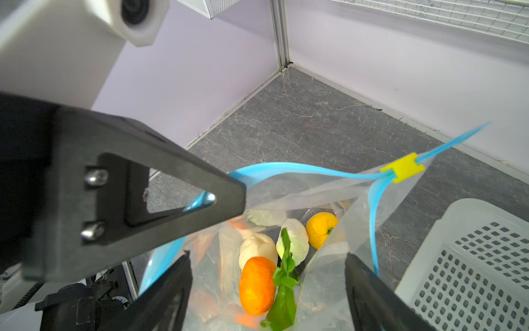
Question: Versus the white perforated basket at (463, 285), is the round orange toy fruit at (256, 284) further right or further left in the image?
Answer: Left.

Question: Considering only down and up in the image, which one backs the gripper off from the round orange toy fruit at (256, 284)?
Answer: Up.

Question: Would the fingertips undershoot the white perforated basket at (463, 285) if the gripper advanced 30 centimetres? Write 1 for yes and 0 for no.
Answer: 0

